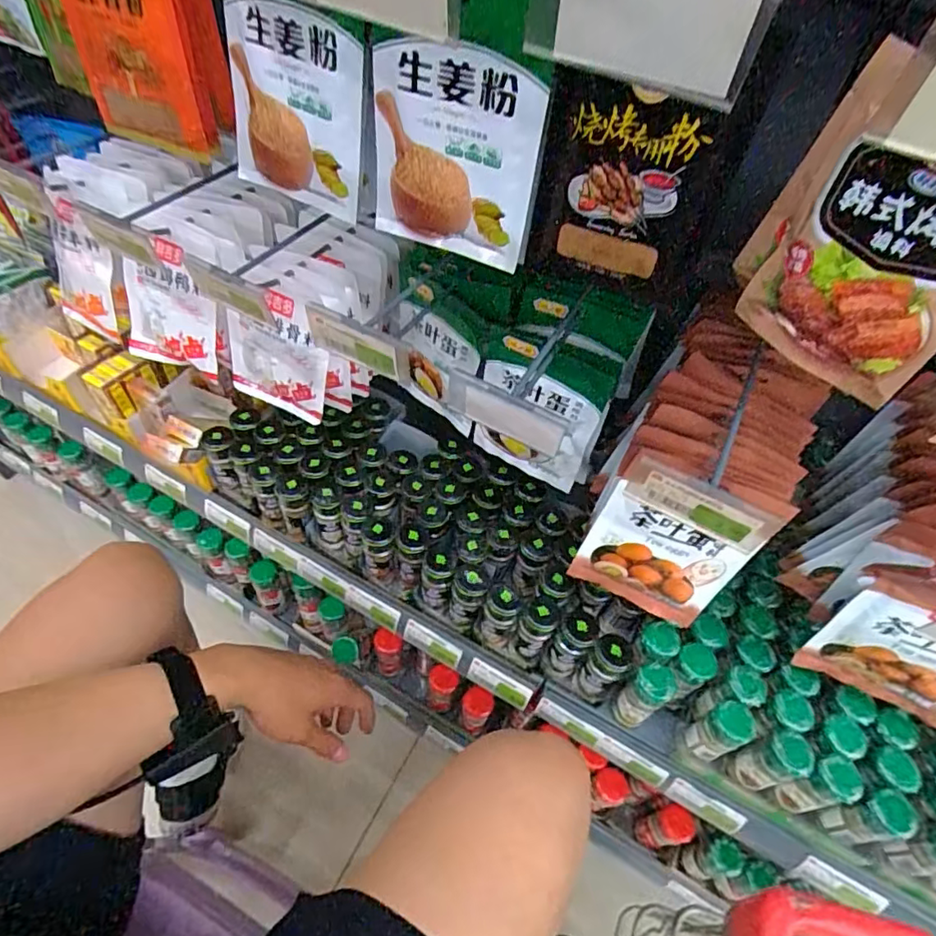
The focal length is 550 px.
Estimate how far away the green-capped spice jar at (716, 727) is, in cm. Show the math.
Opposite edges: (685, 747), (752, 713)
Physical size ≈ 7.9 cm
Size in the image = √((752 − 685)² + (747 − 713)²) = 75 px
Distance from the camera = focal length × physical size ÷ size in the image = 550 × 7.9 ÷ 75 = 57.9 cm
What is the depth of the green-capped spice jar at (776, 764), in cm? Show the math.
Opposite edges: (728, 773), (812, 748)
Physical size ≈ 9.0 cm
Size in the image = √((812 − 728)² + (773 − 748)²) = 88 px
Distance from the camera = focal length × physical size ÷ size in the image = 550 × 9.0 ÷ 88 = 56.2 cm
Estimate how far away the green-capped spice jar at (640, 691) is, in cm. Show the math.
Opposite edges: (668, 666), (621, 726)
Physical size ≈ 8.3 cm
Size in the image = √((668 − 621)² + (726 − 666)²) = 76 px
Distance from the camera = focal length × physical size ÷ size in the image = 550 × 8.3 ÷ 76 = 60.1 cm
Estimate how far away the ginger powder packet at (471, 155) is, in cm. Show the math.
Opposite edges: (465, 40), (465, 257)
Physical size ≈ 15.6 cm
Size in the image = 257 − 40 = 217 px
Distance from the camera = focal length × physical size ÷ size in the image = 550 × 15.6 ÷ 217 = 39.5 cm
